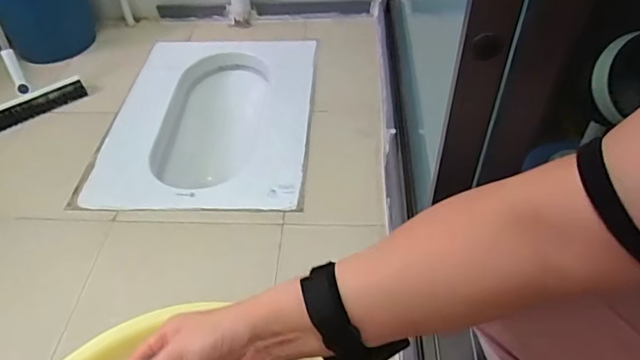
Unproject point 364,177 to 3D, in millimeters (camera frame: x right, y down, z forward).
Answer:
(80, -5, 888)

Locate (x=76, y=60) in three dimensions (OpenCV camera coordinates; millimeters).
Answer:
(-647, -316, 1239)

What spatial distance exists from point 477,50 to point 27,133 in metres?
0.980

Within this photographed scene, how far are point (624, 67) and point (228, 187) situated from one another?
64.5 centimetres

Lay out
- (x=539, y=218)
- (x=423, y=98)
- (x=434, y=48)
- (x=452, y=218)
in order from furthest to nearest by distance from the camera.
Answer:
(x=434, y=48) → (x=423, y=98) → (x=452, y=218) → (x=539, y=218)

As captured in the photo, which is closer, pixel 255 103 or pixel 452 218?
pixel 452 218

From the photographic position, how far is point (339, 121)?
989 mm

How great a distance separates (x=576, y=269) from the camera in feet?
1.000

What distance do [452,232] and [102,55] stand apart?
4.008 ft

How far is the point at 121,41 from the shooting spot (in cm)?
129.8

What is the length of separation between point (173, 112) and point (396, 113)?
54.8 cm

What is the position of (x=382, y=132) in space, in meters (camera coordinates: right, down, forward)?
(0.123, -0.094, 0.958)

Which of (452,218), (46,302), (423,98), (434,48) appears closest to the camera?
(452,218)

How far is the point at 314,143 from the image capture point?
0.935 meters

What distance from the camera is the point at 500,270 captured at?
0.320 m

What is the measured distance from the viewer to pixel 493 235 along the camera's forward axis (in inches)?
12.70

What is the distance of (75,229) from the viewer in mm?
809

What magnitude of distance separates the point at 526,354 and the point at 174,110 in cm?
94.3

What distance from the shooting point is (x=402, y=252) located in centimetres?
34.8

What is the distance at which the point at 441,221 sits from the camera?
35.3 centimetres

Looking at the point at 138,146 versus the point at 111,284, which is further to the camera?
the point at 138,146

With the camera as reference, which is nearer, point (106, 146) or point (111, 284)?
point (111, 284)

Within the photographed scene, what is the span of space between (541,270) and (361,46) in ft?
3.589
